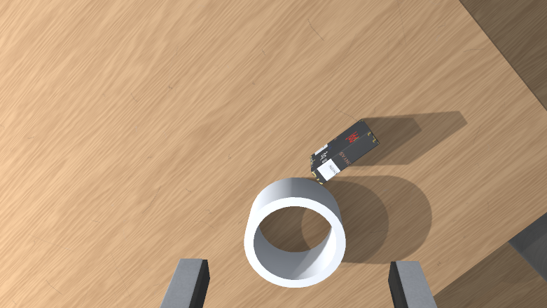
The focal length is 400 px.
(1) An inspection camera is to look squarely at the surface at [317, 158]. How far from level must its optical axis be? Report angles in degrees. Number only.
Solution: 0
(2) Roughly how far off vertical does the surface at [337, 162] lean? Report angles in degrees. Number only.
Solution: 90
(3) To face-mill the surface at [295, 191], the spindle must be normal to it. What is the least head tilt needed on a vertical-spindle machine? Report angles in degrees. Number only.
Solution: 90
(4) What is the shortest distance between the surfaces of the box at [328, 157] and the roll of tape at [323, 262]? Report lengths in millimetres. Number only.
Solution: 15
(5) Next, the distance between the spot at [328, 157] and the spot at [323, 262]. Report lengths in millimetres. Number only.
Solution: 107
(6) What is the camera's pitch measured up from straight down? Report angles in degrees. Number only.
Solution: 18
